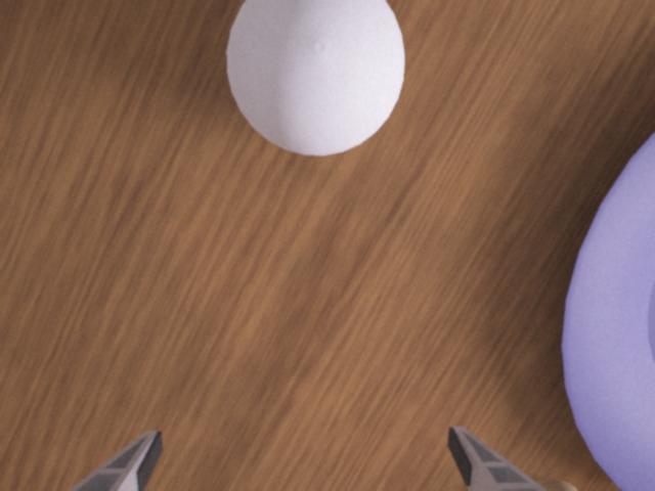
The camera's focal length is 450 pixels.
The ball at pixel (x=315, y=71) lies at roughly 12 centimetres from the camera.
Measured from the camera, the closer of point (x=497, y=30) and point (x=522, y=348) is point (x=497, y=30).
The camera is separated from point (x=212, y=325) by 19 centimetres.
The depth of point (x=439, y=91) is 18 centimetres.
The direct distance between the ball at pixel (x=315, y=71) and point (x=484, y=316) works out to 13 centimetres.
